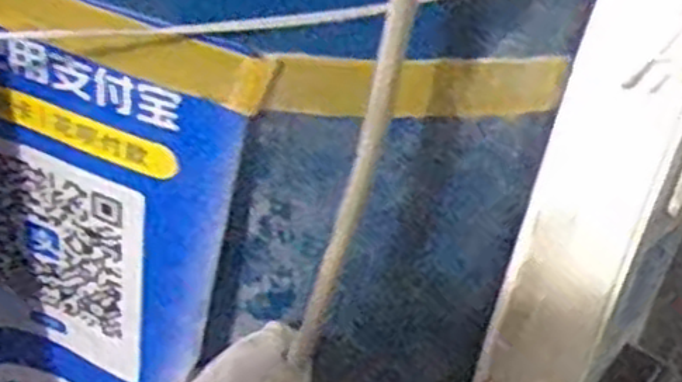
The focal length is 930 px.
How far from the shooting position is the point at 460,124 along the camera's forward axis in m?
0.233

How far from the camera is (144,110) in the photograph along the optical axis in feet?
0.744

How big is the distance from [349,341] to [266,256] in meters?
0.041

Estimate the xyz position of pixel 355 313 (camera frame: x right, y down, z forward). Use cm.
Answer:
(0.4, 3.5, 26.2)

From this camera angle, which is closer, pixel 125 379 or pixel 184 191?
pixel 184 191

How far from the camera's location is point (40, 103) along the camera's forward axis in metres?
0.240

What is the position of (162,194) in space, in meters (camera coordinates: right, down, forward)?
(-0.047, 0.001, 0.241)

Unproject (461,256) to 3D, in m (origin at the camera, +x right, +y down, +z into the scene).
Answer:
(0.034, 0.019, 0.265)

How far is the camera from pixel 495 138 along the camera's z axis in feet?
0.792

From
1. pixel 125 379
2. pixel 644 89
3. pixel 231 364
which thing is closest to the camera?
pixel 644 89

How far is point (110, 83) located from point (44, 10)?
24mm

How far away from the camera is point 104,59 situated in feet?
0.731

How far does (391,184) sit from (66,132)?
8.6cm

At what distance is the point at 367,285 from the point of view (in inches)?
10.11

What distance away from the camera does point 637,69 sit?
0.733 ft

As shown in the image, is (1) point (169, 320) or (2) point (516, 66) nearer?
(2) point (516, 66)

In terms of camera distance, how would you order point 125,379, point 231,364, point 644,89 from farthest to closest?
point 125,379, point 231,364, point 644,89

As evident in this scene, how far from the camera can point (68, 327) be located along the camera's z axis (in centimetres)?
29.1

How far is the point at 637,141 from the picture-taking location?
0.230 meters

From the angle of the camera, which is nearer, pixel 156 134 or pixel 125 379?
pixel 156 134

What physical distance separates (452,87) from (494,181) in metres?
0.039

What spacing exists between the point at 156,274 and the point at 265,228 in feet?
0.130

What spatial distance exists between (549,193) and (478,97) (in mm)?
38
